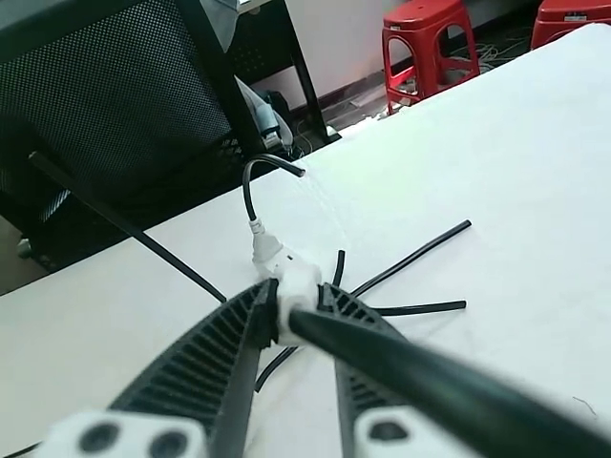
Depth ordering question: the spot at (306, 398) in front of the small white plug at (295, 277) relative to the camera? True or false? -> False.
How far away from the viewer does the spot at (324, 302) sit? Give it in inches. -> 4.8 inches.
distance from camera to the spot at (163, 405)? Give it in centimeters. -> 8.2 centimeters.
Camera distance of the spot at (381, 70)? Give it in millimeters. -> 2199 millimeters.
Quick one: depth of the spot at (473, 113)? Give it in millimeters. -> 465 millimeters.
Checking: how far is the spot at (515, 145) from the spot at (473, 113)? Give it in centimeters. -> 8.0 centimeters.
